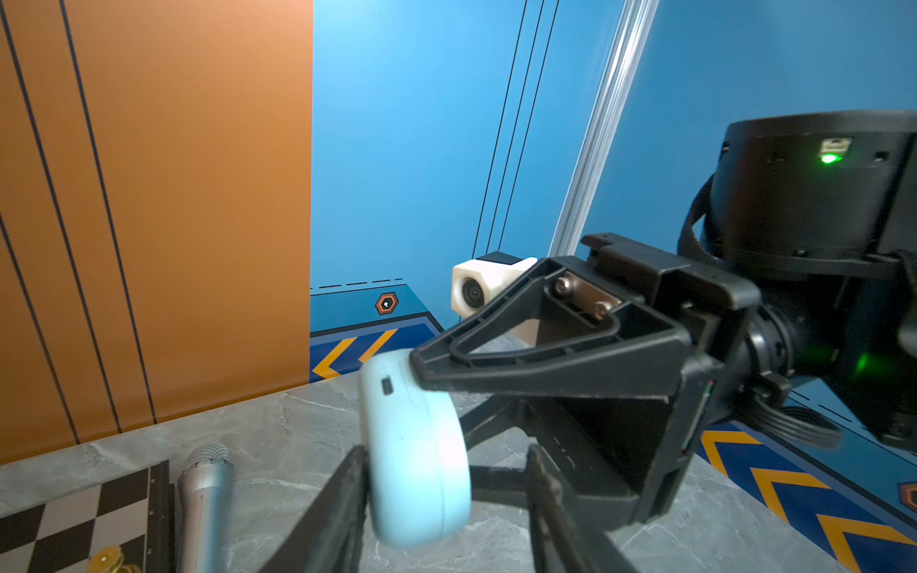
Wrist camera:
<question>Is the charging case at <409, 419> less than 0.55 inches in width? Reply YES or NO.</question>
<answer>NO.</answer>
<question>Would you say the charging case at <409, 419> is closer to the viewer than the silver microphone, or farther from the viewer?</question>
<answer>Closer.</answer>
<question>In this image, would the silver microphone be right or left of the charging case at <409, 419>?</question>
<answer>Left.</answer>
